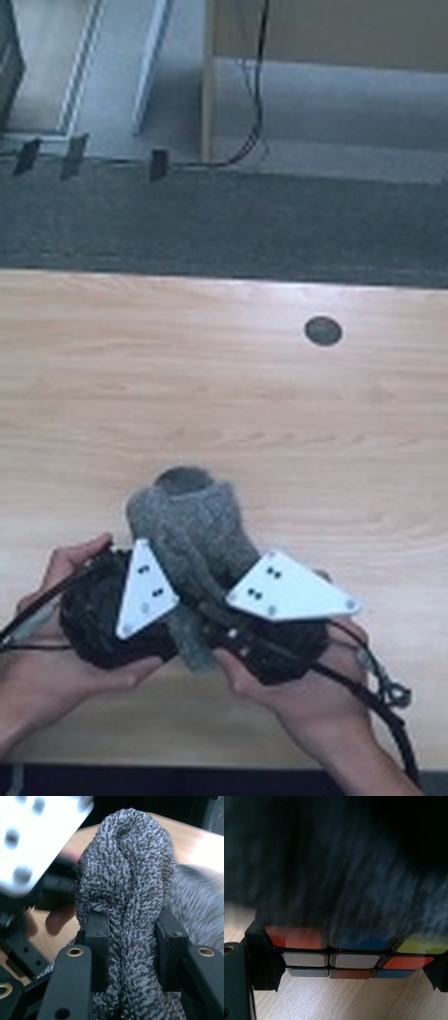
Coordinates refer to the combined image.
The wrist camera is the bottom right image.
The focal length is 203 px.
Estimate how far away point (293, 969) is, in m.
0.09
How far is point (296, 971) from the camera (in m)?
0.09
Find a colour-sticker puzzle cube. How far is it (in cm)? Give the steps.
Location: (350, 960)
Opposite edges: (273, 950), (435, 958)
Size in pixels = √((435 − 273)² + (958 − 950)²) = 162 px
Physical size ≈ 5.7 cm
Depth = focal length × physical size ÷ size in pixels = 203 × 5.7 ÷ 162 = 7.1 cm
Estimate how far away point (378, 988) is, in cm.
12.9
